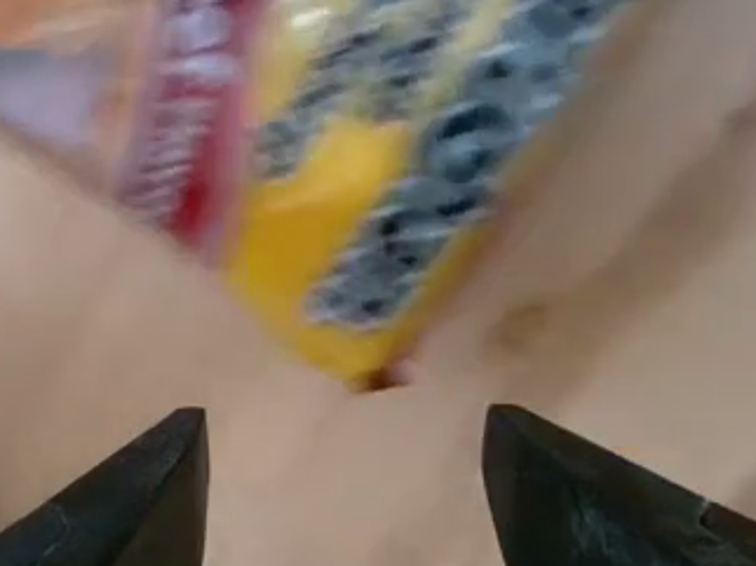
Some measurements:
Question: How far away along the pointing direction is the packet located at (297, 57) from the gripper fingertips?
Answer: Roughly 1.3 inches

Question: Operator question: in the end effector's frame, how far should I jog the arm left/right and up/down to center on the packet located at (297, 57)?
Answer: 0.3 inches left, 2.1 inches up

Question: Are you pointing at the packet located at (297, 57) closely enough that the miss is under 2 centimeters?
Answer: No

